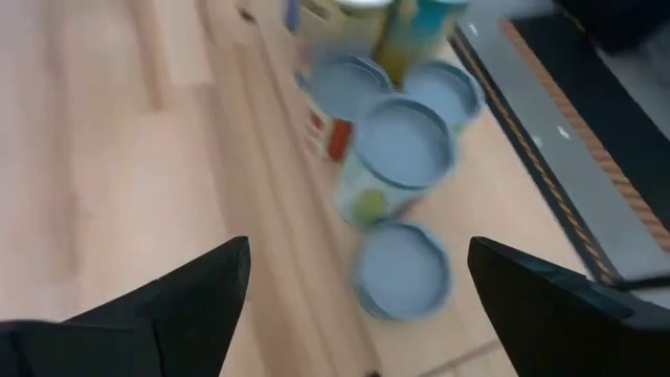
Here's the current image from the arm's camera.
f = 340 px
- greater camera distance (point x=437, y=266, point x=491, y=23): point x=491, y=23
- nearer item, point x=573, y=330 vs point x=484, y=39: point x=573, y=330
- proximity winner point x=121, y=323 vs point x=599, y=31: point x=121, y=323
